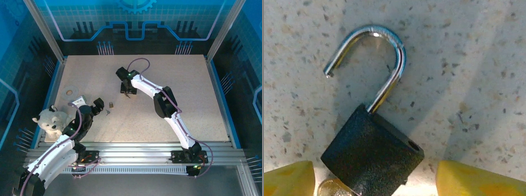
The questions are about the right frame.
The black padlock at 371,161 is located 0.4 inches from the end effector's fingertips.
